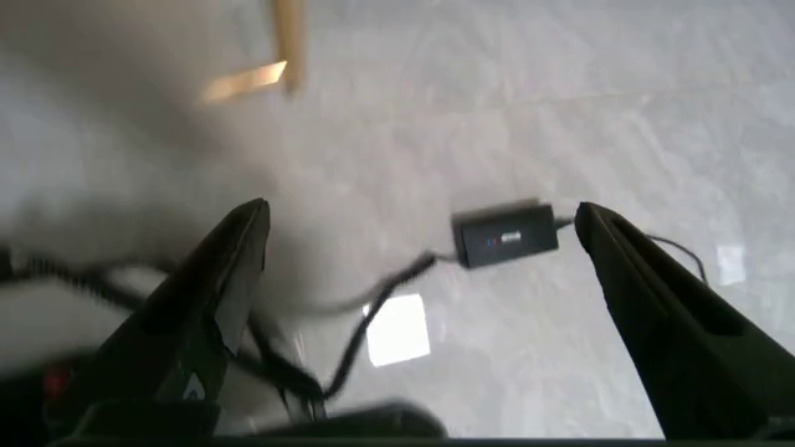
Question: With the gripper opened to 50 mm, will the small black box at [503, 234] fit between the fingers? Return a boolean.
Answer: False

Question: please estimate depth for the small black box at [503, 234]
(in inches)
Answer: Roughly 32.1 in.

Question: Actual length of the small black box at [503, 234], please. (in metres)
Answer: About 0.208 m.

